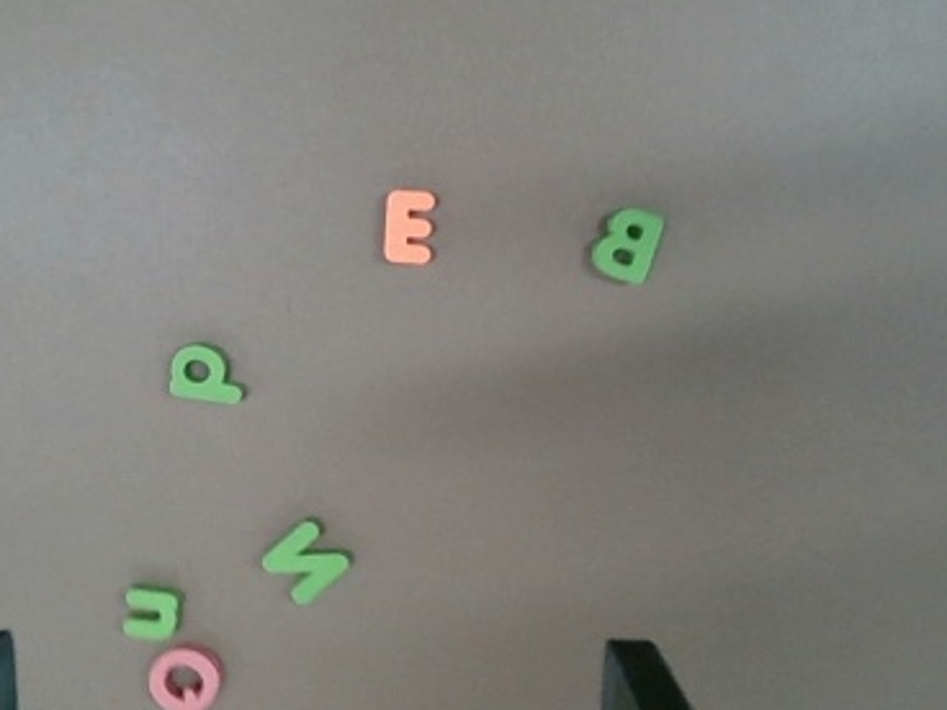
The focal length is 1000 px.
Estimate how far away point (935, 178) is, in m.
0.45
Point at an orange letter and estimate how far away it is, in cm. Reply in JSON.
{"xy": [402, 230], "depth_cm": 44.3}
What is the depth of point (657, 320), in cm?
45.6
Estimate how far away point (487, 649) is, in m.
0.48
